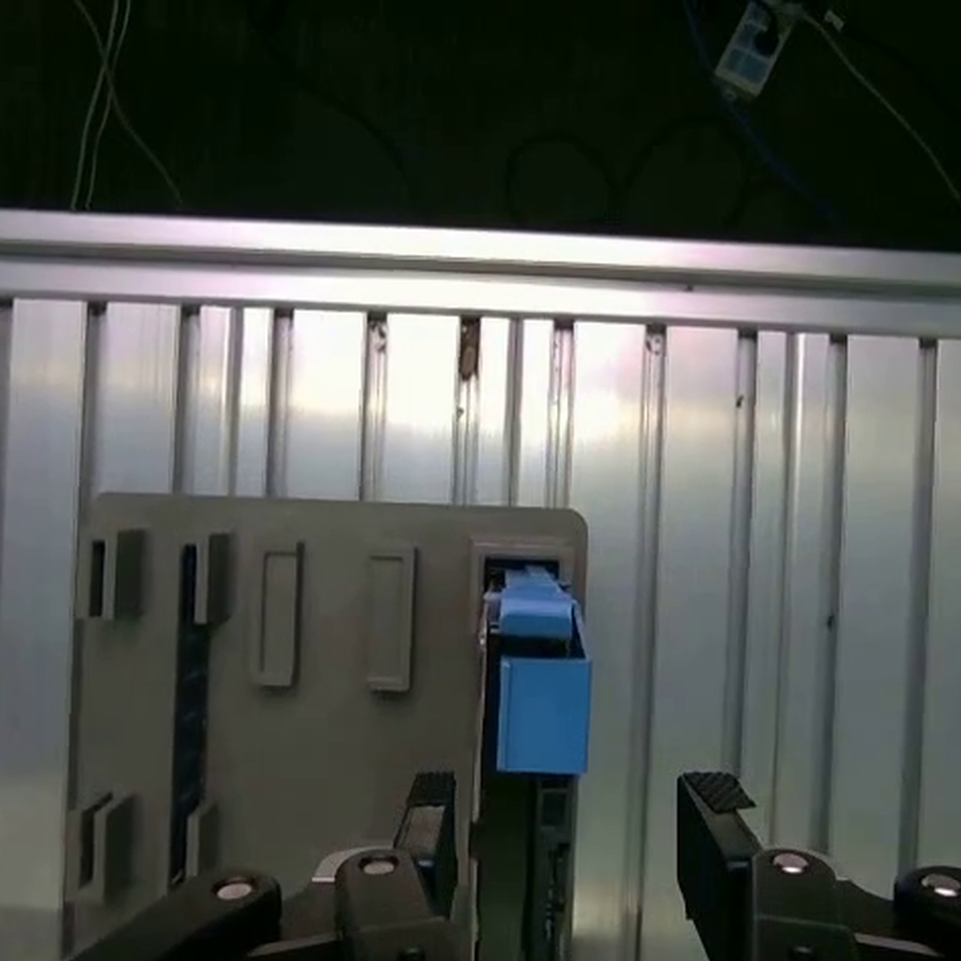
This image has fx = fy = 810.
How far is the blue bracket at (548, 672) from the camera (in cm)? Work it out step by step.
Physical size ≈ 2.1 cm
Endpoints: (499, 672), (590, 672)
Size in pixels = 590 - 499 = 91 px
Distance from the camera = focal length * physical size / size in pixels = 810 * 2.1 / 91 = 18.7 cm
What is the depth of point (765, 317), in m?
0.347
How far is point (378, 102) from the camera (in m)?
1.175
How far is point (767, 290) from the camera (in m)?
0.350
